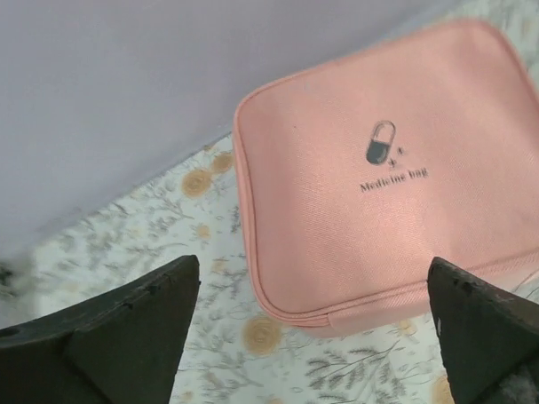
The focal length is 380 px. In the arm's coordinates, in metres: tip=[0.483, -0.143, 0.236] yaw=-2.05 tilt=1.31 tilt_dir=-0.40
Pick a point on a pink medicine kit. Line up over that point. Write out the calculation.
Pink medicine kit: at (408, 164)
Spot straight below the gripper: (368, 319)
Error right in the picture ≈ 0.039 m
Error up in the picture ≈ 0.113 m
Picture right, in the arm's axes = (cos(yaw), sin(yaw)) = (cos(-2.05), sin(-2.05)) = (-0.461, -0.887)
Picture up, in the arm's axes = (-sin(yaw), cos(yaw)) = (0.887, -0.461)
Move = error right * picture right + error up * picture up = 0.039 * (-0.461, -0.887) + 0.113 * (0.887, -0.461) = (0.082, -0.087) m
Goal = tip + move = (0.483, -0.143) + (0.082, -0.087) = (0.565, -0.230) m
Length of the move = sqrt(0.082^2 + (-0.087)^2) = 0.120 m
Lined up already (within 0.02 m)? 0.120 >= 0.02, so no
